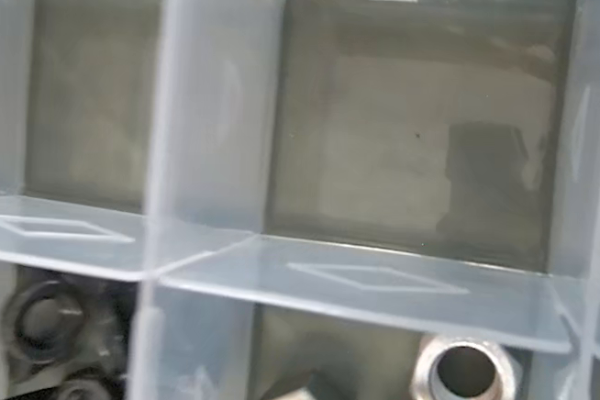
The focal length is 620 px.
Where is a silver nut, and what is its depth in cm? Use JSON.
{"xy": [465, 371], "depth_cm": 15.1}
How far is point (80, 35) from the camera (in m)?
0.17
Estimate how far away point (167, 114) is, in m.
0.11
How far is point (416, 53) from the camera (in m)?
0.15
